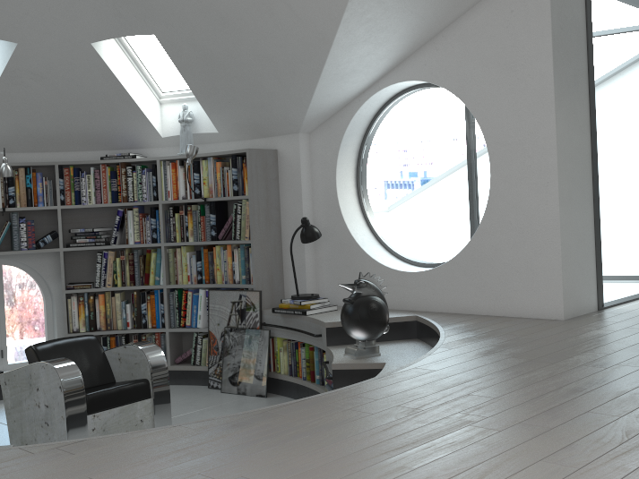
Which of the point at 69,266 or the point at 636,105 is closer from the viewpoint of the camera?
the point at 69,266

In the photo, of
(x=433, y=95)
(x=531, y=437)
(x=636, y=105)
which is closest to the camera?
(x=531, y=437)

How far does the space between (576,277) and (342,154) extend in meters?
2.18

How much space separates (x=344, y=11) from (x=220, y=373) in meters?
3.32

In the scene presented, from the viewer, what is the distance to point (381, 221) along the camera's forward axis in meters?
26.6

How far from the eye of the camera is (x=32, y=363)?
4926 millimetres

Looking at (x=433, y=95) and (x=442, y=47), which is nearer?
(x=442, y=47)

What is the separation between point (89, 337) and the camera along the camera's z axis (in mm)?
5576

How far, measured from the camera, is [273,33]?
5544 millimetres

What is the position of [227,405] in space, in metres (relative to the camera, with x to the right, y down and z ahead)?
(-0.73, 1.31, 6.29)

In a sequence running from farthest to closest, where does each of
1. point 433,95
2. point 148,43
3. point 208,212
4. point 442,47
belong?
1. point 433,95
2. point 148,43
3. point 208,212
4. point 442,47

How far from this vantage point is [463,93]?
18.8 ft

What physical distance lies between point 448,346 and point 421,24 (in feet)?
7.81

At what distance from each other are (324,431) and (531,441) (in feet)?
2.39

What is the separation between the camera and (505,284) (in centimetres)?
560

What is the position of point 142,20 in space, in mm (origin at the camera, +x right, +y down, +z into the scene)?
(-1330, -1653, 5942)

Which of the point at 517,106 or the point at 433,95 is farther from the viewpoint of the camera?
the point at 433,95

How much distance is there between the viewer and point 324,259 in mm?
6771

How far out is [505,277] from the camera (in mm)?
5599

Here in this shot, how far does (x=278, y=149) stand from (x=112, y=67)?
1.54 m

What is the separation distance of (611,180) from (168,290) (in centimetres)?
2396

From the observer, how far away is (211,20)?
18.5ft

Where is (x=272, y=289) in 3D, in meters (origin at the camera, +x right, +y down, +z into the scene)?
(-0.41, 0.43, 6.83)
